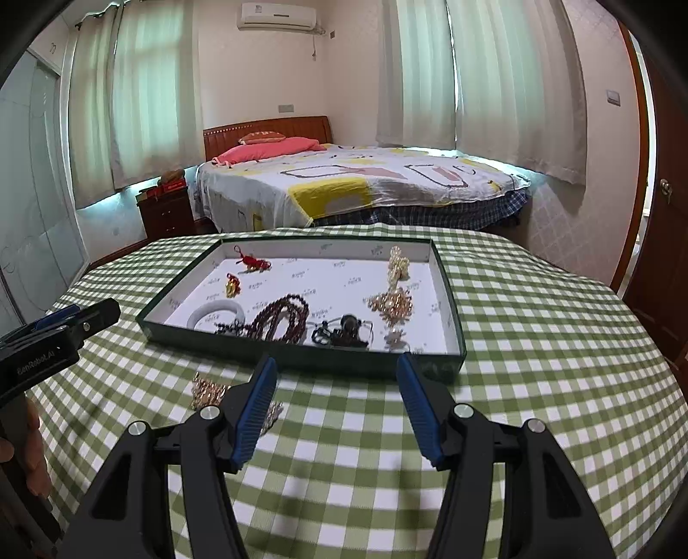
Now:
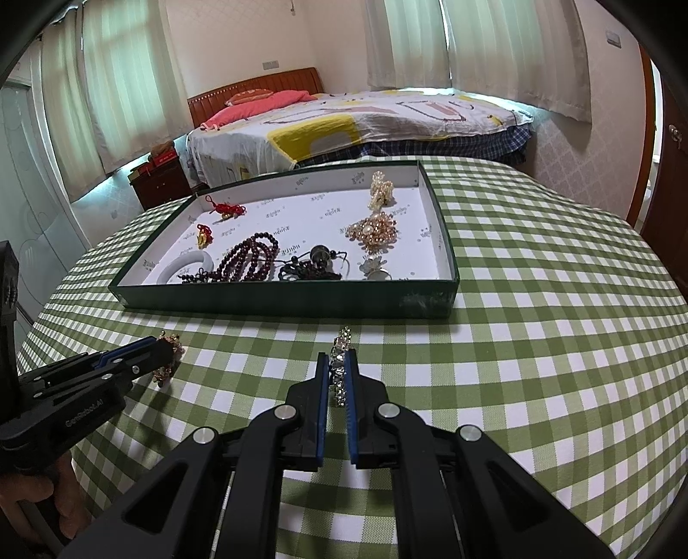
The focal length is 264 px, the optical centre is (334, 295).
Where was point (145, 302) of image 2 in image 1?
[176, 341]
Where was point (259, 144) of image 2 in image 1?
[279, 197]
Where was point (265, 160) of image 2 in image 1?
[283, 214]
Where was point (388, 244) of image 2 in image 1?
[405, 317]
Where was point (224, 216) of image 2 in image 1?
[249, 268]
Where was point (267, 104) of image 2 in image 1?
[278, 149]
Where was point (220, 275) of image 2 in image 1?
[255, 328]
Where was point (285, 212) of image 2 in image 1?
[310, 274]
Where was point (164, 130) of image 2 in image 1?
[176, 158]
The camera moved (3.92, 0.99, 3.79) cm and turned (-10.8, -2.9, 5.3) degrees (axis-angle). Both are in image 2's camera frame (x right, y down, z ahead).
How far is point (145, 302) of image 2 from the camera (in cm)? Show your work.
In image 1: (176, 341)
Lens distortion: too large to triangulate
Estimated depth: about 21.4 cm
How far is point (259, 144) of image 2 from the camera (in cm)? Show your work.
In image 1: (279, 197)
Lens distortion: too large to triangulate
Estimated depth: about 50.3 cm
